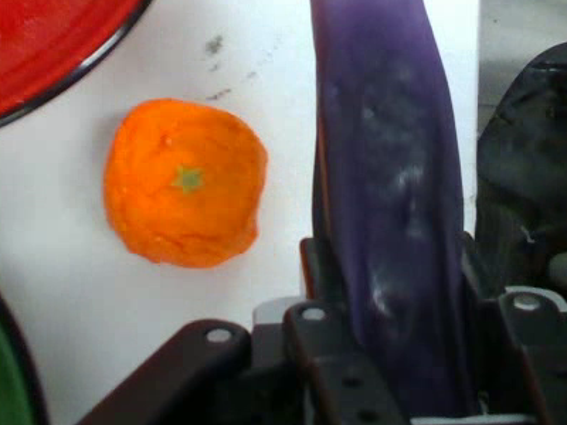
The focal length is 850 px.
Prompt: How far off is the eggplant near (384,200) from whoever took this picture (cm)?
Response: about 17.1 cm

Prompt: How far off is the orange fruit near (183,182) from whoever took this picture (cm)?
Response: about 28.0 cm

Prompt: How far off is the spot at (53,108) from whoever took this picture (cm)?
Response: about 33.3 cm

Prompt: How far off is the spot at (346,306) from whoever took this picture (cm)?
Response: about 16.4 cm

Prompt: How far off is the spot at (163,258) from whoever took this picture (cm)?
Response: about 29.4 cm

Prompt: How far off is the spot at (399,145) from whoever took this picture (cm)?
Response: about 17.4 cm

